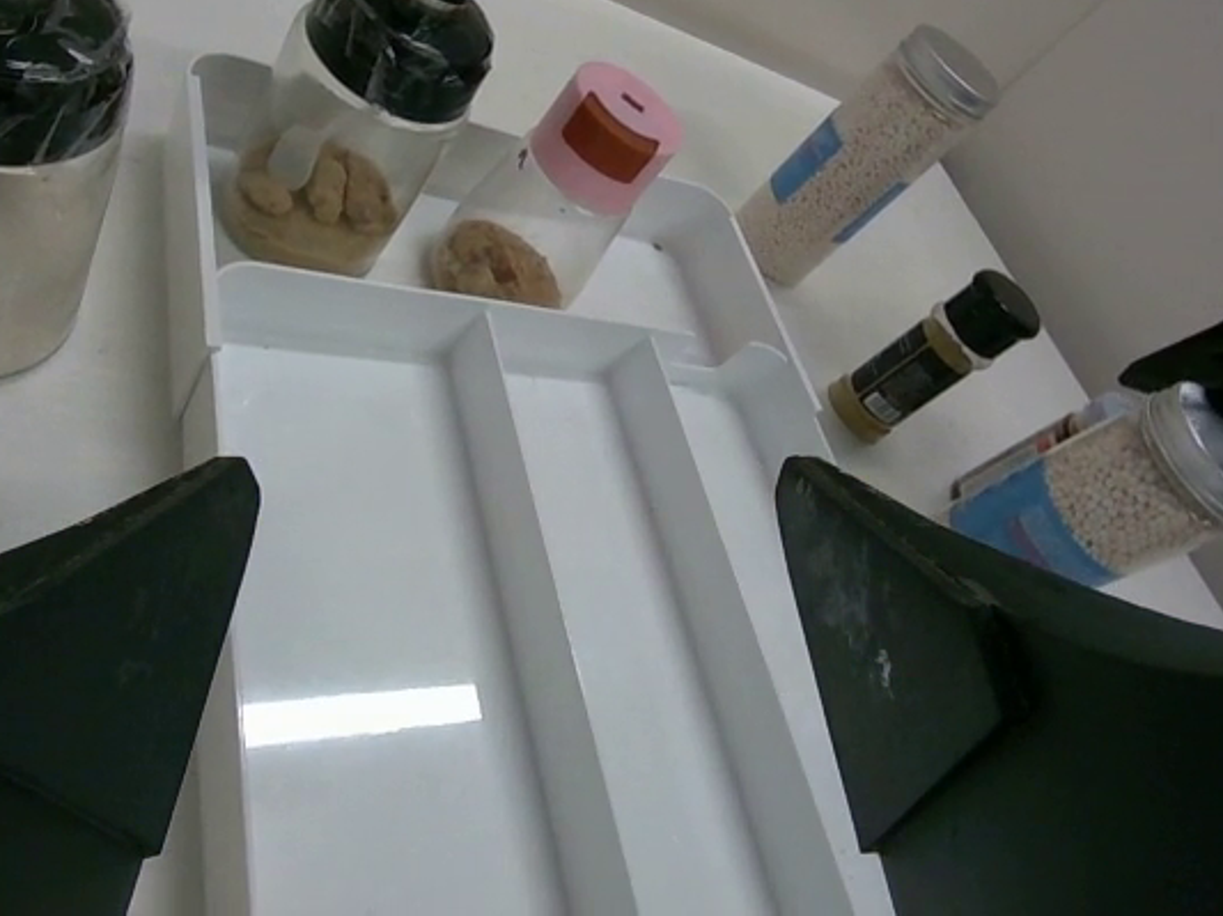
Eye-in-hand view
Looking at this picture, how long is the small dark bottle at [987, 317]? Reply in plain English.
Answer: Best guess, 0.111 meters.
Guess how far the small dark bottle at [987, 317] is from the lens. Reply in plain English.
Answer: It's roughly 0.424 meters from the lens.
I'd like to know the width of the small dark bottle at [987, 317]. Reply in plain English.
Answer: Something like 0.034 meters.
